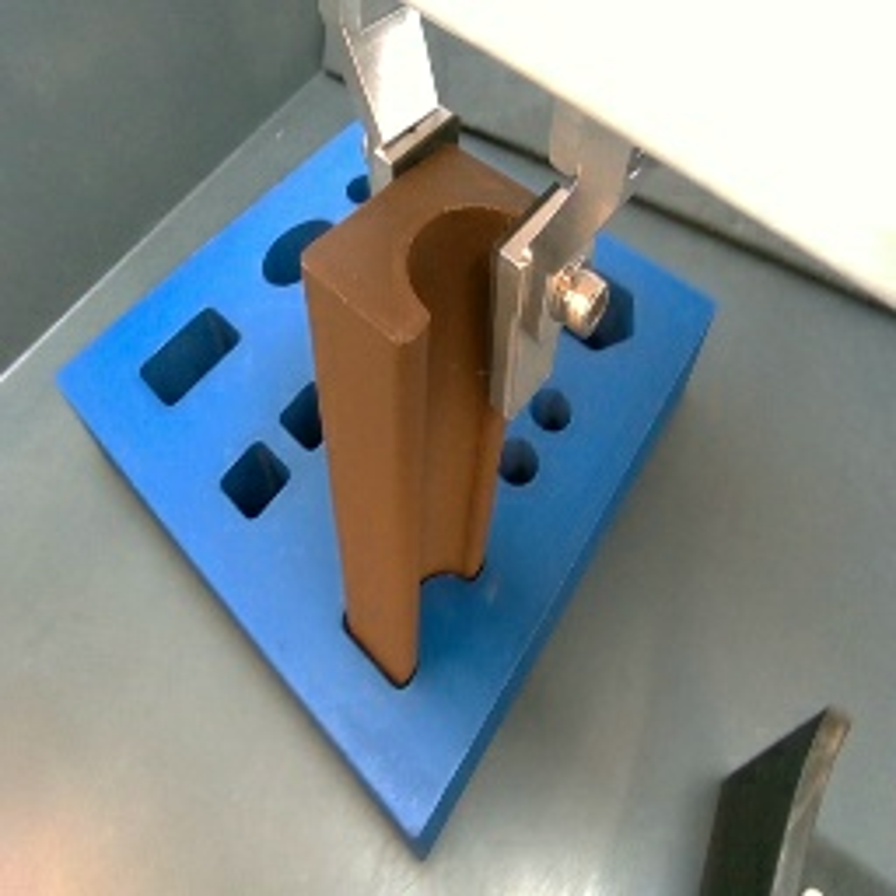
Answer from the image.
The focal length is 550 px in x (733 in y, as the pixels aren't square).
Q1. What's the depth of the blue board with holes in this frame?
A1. 24.3 cm, roughly.

